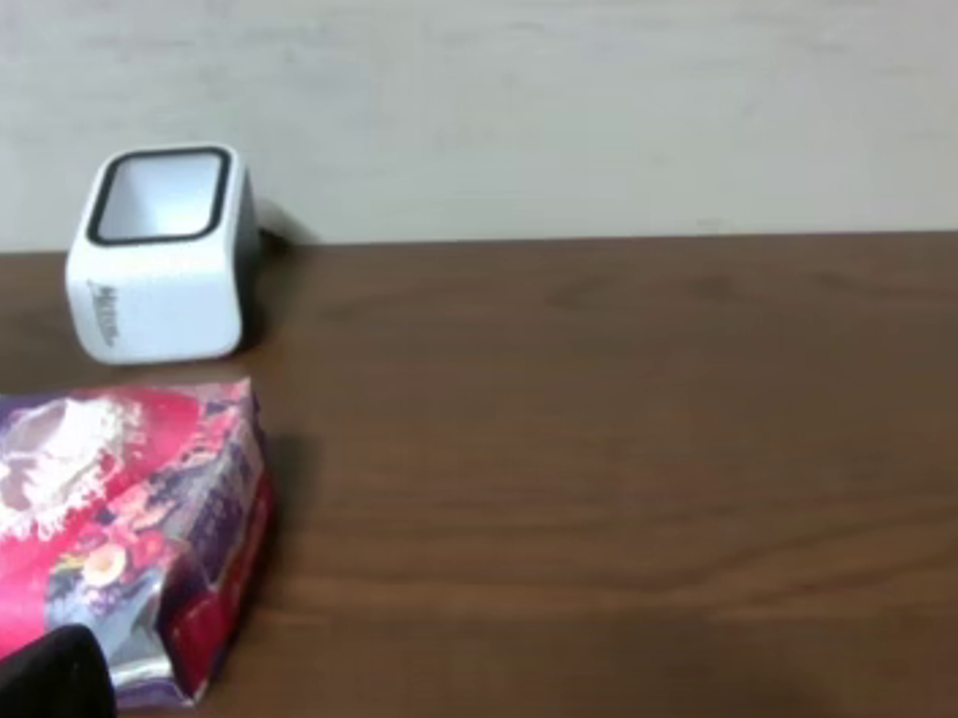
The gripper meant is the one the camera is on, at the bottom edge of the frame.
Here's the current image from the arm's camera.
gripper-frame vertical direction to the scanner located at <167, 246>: down
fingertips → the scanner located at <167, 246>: 43 cm
